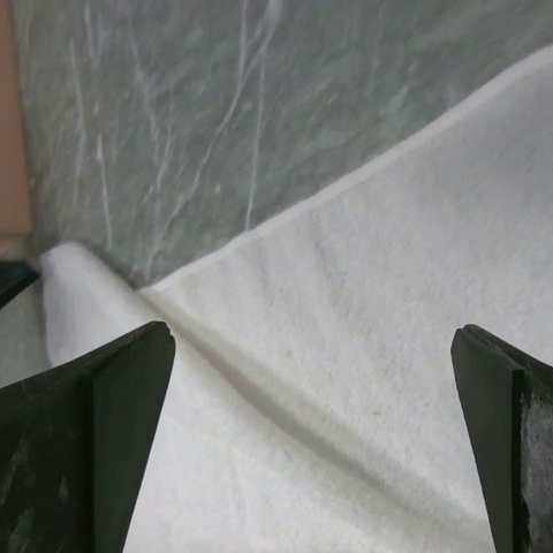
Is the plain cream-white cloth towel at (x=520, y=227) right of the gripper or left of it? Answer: right
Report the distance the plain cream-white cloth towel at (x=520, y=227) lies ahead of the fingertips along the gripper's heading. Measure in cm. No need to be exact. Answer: 5
